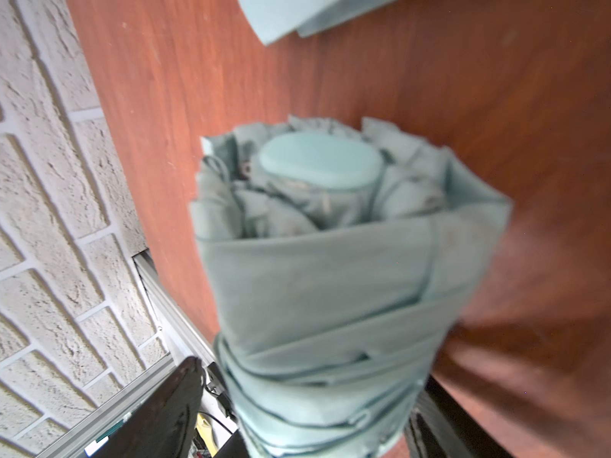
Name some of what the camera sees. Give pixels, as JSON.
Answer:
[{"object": "mint end cap", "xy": [319, 162]}, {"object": "umbrella", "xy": [335, 277]}]

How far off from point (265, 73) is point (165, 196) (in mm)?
152

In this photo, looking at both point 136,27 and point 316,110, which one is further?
point 136,27

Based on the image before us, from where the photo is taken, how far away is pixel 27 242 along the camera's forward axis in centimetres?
31.2

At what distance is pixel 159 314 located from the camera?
441 millimetres

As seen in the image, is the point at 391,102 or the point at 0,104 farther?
the point at 0,104

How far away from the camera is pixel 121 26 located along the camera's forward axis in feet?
0.452

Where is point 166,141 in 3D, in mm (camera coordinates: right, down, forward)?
(-85, -50, 157)

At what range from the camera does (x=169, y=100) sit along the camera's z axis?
0.438 ft

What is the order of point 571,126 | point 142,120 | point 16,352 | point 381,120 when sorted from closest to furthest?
point 571,126
point 381,120
point 142,120
point 16,352

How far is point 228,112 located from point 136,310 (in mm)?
493

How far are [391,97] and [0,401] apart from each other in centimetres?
63.4

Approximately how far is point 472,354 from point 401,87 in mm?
74

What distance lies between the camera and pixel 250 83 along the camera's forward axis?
3.58 inches

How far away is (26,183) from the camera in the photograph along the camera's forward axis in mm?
286

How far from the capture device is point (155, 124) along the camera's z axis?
15.9cm

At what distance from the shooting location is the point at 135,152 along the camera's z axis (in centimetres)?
20.8

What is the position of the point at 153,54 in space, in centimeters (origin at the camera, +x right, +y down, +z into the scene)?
(-7.5, -8.0, 12.6)
